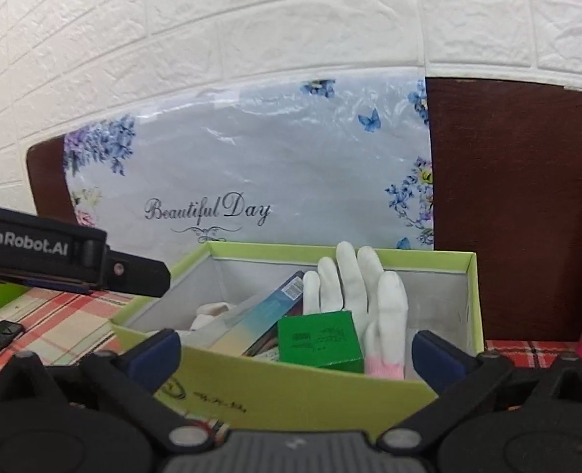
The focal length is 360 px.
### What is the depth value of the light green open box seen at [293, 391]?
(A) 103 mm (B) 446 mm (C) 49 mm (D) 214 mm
D

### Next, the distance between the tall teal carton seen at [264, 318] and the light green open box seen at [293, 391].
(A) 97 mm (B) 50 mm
A

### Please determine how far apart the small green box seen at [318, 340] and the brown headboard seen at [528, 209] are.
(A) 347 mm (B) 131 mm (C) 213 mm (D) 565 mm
C

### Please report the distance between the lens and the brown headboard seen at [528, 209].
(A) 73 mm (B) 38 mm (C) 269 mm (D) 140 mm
C

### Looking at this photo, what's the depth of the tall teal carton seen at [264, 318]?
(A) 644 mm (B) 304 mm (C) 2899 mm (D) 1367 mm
B

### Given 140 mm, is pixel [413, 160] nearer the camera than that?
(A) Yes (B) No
B

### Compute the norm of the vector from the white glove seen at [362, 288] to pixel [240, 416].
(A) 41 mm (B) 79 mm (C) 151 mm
C

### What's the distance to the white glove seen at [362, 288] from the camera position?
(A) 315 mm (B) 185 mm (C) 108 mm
A

